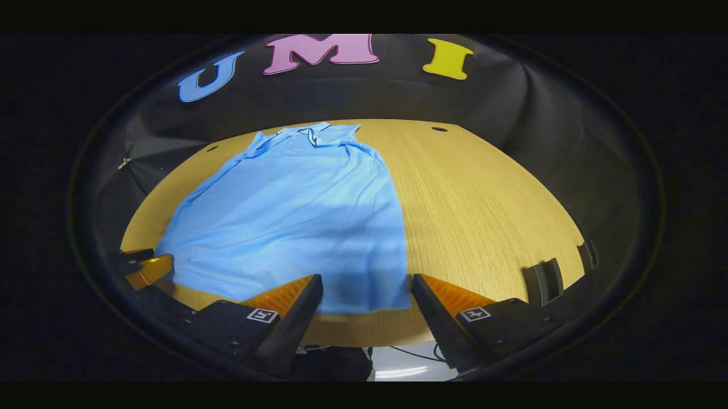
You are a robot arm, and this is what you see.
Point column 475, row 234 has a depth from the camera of 18.2 centimeters.
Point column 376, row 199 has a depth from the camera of 22.5 centimeters.
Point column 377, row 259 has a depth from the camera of 16.5 centimeters.
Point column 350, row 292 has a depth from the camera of 14.4 centimeters.
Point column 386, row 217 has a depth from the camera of 20.2 centimeters.
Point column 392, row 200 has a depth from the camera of 22.3 centimeters.
